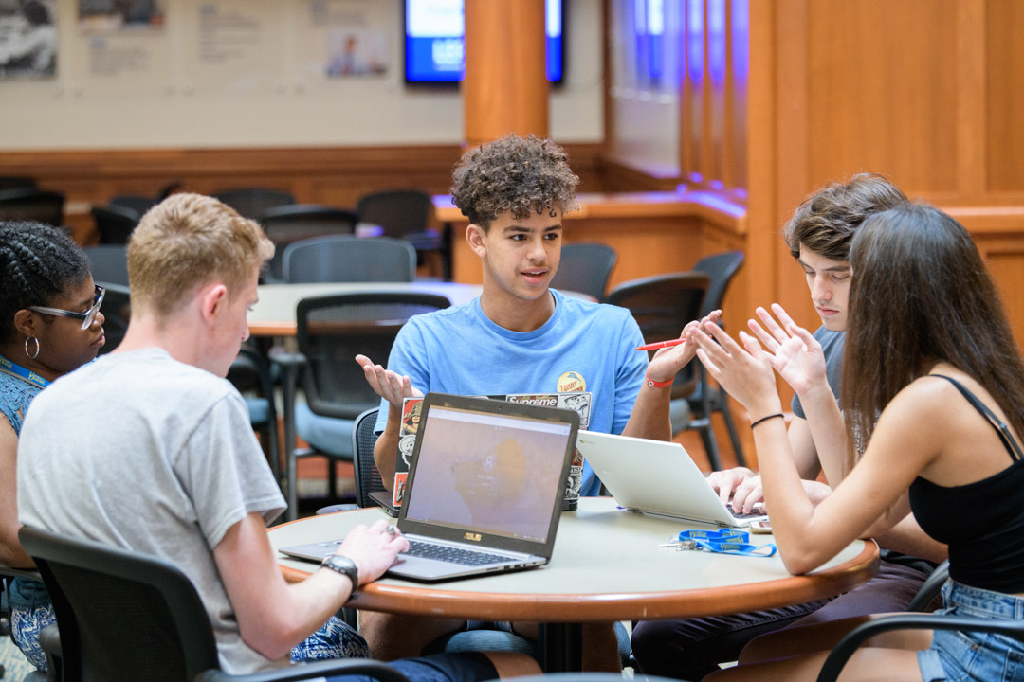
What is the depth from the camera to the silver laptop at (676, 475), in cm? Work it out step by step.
Edges: (579, 432), (759, 518)
Physical size across the view ≈ 33.6 cm
Size in pixels = sqrt((759 - 579)^2 + (518 - 432)^2) = 199 px
Focal length ≈ 2350 px
Distance = focal length * physical size / size in pixels = 2350 * 33.6 / 199 = 396.8 cm
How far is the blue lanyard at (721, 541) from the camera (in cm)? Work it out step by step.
Edges: (678, 536), (776, 547)
Physical size across the view ≈ 15.9 cm
Size in pixels = sqrt((776 - 678)^2 + (547 - 536)^2) = 99 px
Distance = focal length * physical size / size in pixels = 2350 * 15.9 / 99 = 377.4 cm
